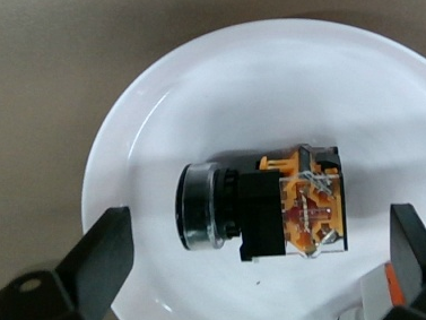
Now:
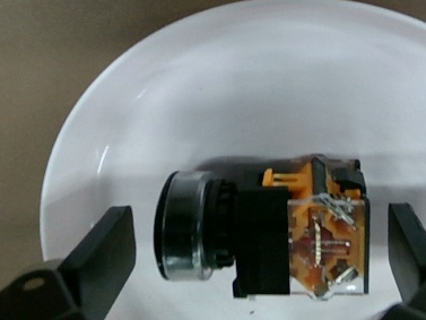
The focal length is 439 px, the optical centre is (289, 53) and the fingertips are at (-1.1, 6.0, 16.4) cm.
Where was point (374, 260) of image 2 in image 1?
[350, 222]
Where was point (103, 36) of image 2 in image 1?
[125, 59]
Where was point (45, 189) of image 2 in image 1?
[86, 181]
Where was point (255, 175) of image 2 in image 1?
[254, 162]
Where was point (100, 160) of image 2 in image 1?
[127, 157]
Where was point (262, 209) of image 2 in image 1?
[260, 187]
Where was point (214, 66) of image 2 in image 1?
[217, 77]
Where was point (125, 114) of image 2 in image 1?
[147, 121]
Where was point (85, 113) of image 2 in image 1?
[113, 124]
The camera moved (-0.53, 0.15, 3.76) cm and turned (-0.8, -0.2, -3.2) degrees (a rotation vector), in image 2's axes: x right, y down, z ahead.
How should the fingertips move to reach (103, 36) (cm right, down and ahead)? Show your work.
Same point in image 1: (125, 59)
Lens distortion: small
With the camera's turn undone = (125, 59) rotated by (0.8, 0.2, 3.2) degrees = (127, 44)
Disparity in x = 127 − 103 = 24 px
Pixels from centre = 127 − 289 = -162 px
Depth = (focal length × move right − pixels from centre × move ahead) ÷ disparity = (439 × (-0.53) − (-162) × 3.76) ÷ 24 = (-232.67 − (-609.12)) ÷ 24 = 376.45 ÷ 24 = 15.7 cm
Right of the camera = (x − centre x) × depth ÷ focal length = (103 − 289) × 15.7 ÷ 439 = -6.7 cm
Down from the camera = (y − centre y) × depth ÷ focal length = (36 − 53) × 15.7 ÷ 439 = -0.6 cm
From the fingertips = (right, down, depth) − fingertips = (-6.7, -0.6, 15.7) − (-1.1, 6.0, 16.4) = (-5.6, -6.6, -0.7) cm
If I closed now, would that point be between the fingertips? no
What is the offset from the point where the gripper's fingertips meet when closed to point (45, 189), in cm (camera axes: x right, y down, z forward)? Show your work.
Same point in image 1: (86, 181)
Lens distortion: small
With the camera's turn undone = (86, 181) rotated by (0.8, 0.2, 3.2) degrees = (82, 163)
Disparity in x = 82 − 45 = 37 px
Pixels from centre = 82 − 289 = -207 px
Depth = (focal length × move right − pixels from centre × move ahead) ÷ disparity = (439 × (-0.53) − (-207) × 3.76) ÷ 37 = (-232.67 − (-778.32)) ÷ 37 = 545.65 ÷ 37 = 14.7 cm
Right of the camera = (x − centre x) × depth ÷ focal length = (45 − 289) × 14.7 ÷ 439 = -8.2 cm
Down from the camera = (y − centre y) × depth ÷ focal length = (189 − 53) × 14.7 ÷ 439 = 4.6 cm
From the fingertips = (right, down, depth) − fingertips = (-8.2, 4.6, 14.7) − (-1.1, 6.0, 16.4) = (-7.1, -1.4, -1.7) cm
If I closed now, would that point be between the fingertips? no
